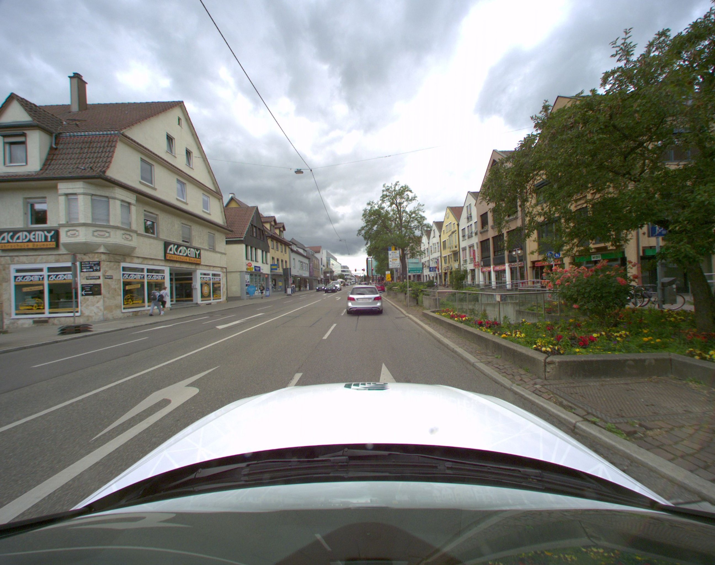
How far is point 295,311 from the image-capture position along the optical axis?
15.1 m

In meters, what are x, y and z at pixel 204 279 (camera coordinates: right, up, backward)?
(-13.37, 0.12, -22.66)

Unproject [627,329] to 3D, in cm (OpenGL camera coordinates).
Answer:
(540, -99, -546)

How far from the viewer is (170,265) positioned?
18605 mm

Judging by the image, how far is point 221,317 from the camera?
45.8ft

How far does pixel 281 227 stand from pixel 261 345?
41.1m

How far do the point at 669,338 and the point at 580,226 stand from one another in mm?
2335

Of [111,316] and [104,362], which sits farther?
[111,316]

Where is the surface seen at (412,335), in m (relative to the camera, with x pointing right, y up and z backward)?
(1.45, -1.57, -7.74)

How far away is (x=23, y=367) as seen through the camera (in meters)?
5.78

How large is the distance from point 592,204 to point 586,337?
281 centimetres

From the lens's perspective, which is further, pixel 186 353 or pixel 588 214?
pixel 186 353

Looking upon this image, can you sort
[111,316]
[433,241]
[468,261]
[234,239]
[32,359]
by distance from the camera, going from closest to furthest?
[32,359], [111,316], [234,239], [468,261], [433,241]

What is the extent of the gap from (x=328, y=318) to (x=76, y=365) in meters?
7.77

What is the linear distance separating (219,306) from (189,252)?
4.65 meters

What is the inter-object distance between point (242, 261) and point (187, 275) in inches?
221

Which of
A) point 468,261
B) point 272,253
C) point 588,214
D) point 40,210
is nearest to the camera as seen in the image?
point 588,214

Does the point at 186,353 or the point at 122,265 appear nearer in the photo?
the point at 186,353

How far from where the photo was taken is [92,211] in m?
13.6

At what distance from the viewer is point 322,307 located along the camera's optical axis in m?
17.2

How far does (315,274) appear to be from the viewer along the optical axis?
75.7 metres

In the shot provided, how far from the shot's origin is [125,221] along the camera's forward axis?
14.8 metres

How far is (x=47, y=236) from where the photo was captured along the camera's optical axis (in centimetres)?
1355
